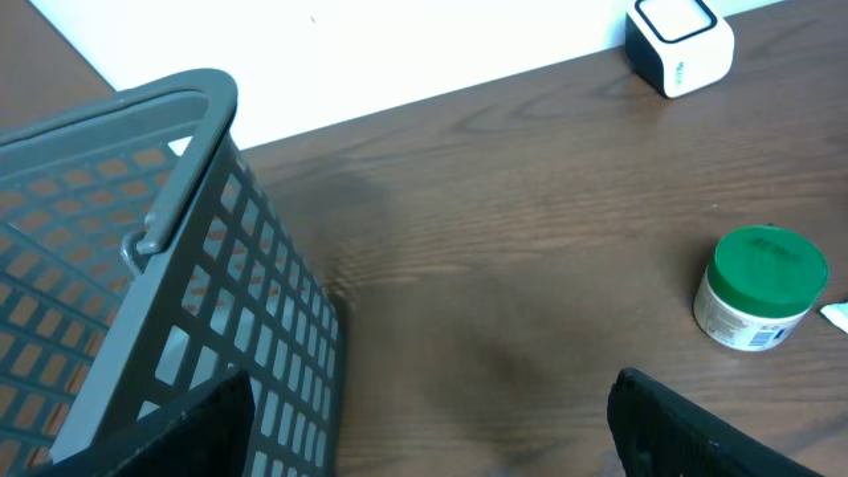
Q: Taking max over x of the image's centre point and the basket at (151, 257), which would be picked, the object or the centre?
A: the centre
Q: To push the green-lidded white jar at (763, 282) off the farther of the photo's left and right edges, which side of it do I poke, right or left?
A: right
